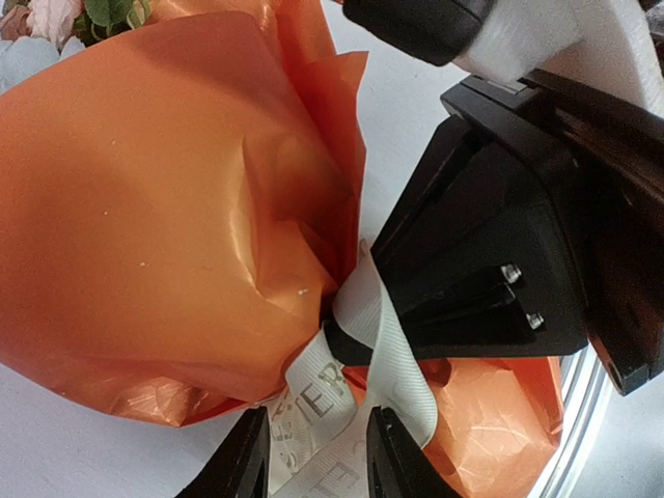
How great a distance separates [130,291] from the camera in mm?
74

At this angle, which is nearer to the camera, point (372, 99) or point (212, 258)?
point (212, 258)

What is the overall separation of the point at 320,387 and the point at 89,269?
6.8 cm

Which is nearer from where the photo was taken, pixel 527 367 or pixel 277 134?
pixel 277 134

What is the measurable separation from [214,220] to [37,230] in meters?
0.04

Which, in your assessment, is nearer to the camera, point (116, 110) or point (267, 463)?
point (116, 110)

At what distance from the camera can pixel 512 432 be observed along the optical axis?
11.6 centimetres

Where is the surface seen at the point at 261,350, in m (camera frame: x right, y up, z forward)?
(-0.016, -0.028, 0.090)

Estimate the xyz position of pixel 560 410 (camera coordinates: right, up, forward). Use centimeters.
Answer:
(12.6, -8.8, 14.3)

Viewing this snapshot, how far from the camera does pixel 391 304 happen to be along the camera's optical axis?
3.31 inches

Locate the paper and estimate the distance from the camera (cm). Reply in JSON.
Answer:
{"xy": [156, 208], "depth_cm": 7.2}

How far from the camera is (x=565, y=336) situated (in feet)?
0.24

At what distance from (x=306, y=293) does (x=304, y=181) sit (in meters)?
0.03

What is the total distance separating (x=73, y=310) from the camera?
0.232 feet

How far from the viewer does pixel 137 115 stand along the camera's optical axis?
70 millimetres

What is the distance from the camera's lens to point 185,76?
0.251 feet

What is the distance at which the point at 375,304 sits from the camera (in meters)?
0.09
